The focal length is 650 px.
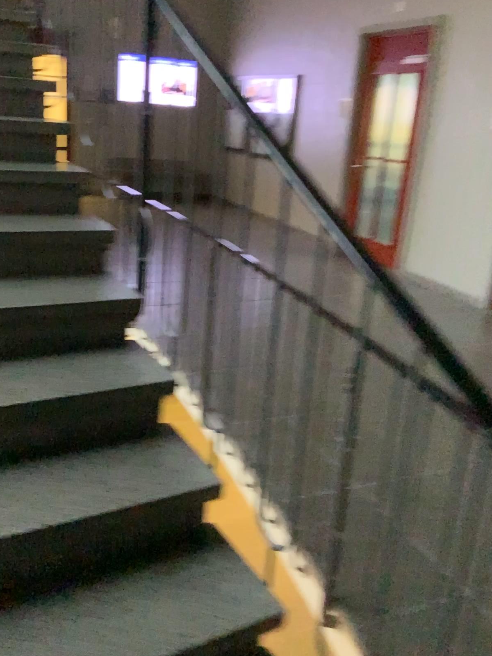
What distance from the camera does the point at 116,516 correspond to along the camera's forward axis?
1.53 metres

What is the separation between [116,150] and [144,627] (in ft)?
5.33

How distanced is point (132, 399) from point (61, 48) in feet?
6.33

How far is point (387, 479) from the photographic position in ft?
9.36

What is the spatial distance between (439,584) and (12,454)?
1452 millimetres

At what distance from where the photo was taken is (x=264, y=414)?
3212 mm

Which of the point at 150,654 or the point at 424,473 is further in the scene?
the point at 424,473

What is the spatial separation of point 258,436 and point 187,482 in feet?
5.13

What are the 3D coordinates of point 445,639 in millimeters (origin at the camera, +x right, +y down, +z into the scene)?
(593, 925, 1982)

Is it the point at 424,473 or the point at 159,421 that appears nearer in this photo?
the point at 159,421

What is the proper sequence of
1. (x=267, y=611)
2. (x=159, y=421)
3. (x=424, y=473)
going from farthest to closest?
(x=424, y=473) → (x=159, y=421) → (x=267, y=611)

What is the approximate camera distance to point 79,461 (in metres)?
1.71

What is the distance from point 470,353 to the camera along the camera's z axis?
442cm

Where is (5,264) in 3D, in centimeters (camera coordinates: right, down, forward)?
(-77, -21, 208)

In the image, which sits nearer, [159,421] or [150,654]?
[150,654]

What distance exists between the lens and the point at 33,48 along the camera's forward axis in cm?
297

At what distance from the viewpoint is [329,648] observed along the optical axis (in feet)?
6.70

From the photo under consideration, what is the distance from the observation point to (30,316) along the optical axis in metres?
1.92

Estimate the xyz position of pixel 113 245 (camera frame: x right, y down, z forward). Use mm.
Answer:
(-473, -294, 2311)

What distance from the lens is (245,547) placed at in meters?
1.62

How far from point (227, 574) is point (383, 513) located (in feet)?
4.07

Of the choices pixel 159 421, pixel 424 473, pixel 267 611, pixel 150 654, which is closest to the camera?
pixel 150 654

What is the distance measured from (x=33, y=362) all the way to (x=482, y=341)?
3.49m
